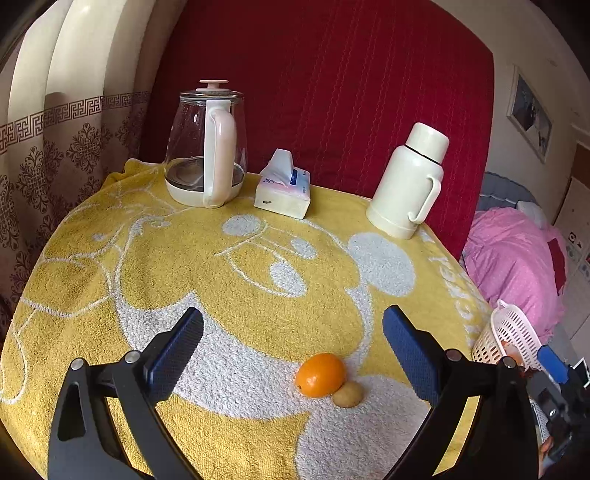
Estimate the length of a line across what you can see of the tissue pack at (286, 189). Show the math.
True size ≈ 8.8 cm
Endpoints: (259, 182), (309, 196)
Size in the image = √((309 − 259)² + (196 − 182)²) = 52 px
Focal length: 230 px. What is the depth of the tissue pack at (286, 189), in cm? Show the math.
Distance = focal length × true size ÷ size in the image = 230 × 8.8 ÷ 52 = 38.9 cm
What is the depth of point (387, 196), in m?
0.435
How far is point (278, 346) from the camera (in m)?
0.204
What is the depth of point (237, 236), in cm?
31.1
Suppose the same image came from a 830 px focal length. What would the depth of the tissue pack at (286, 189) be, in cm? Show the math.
Distance = focal length × true size ÷ size in the image = 830 × 8.8 ÷ 52 = 140.5 cm
